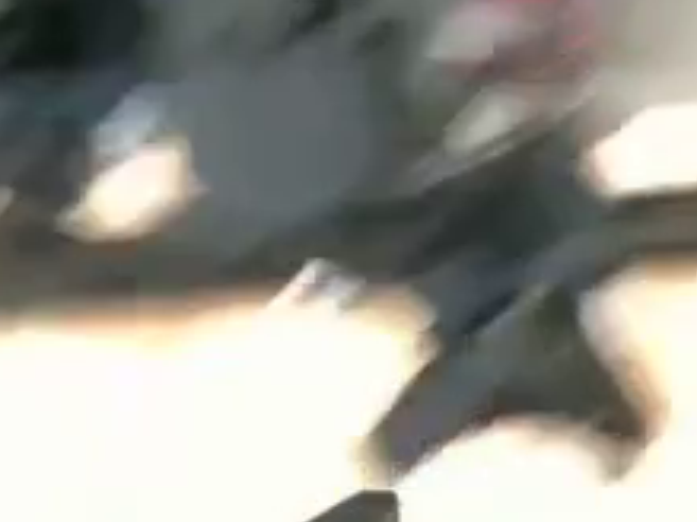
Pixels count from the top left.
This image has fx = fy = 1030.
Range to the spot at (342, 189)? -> 31.5 centimeters from the camera.
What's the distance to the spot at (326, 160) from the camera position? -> 31.7 centimeters from the camera.
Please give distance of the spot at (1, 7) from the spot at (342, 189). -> Looks like 237.0 centimeters.
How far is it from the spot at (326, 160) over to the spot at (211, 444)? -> The distance is about 27.4 centimeters.
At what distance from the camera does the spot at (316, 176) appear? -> Depth: 31.7 centimeters.
